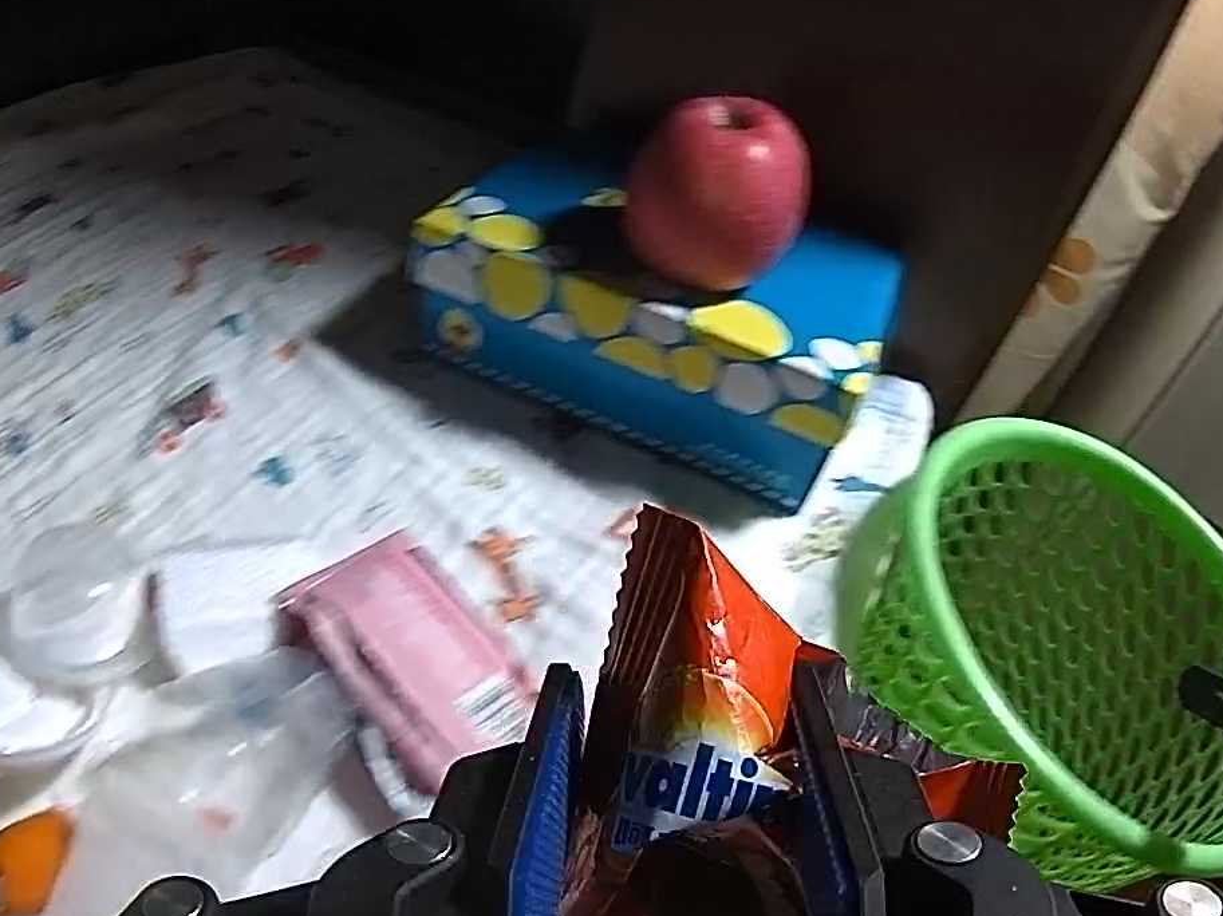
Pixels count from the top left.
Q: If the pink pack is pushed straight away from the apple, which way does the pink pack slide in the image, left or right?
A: left
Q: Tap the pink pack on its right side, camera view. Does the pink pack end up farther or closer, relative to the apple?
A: farther
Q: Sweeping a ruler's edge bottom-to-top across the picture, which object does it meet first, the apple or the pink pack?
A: the pink pack
